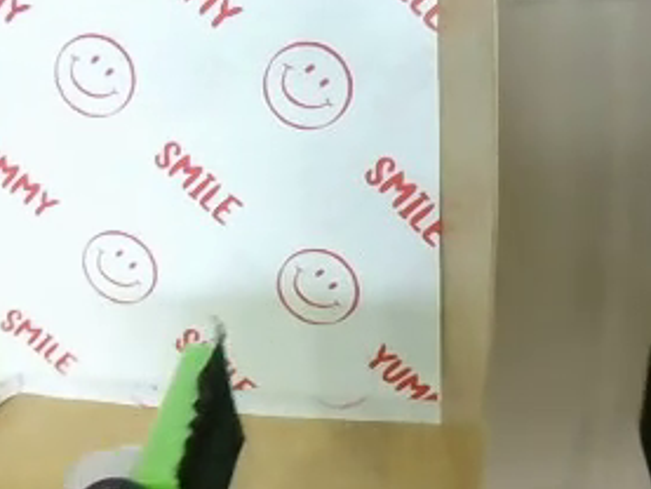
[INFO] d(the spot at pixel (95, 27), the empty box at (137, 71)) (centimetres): 1.3
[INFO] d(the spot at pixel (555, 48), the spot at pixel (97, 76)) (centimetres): 9.1
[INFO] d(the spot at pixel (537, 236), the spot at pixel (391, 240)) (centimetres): 3.0
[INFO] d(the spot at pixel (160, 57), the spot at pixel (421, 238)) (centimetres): 6.4
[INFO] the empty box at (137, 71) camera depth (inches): 6.6
